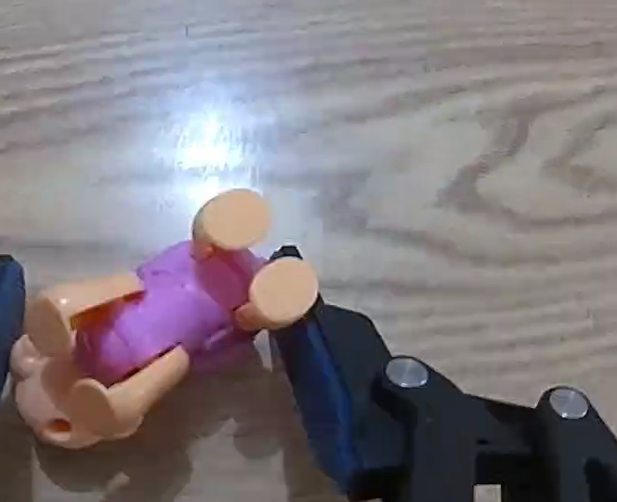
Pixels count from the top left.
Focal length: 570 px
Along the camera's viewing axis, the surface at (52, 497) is 108 mm out.
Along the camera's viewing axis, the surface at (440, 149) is 154 mm out.
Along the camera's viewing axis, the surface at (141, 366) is 91 mm out.
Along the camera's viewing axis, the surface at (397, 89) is 159 mm out.
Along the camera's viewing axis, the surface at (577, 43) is 178 mm out.
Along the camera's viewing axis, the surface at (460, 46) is 169 mm out.
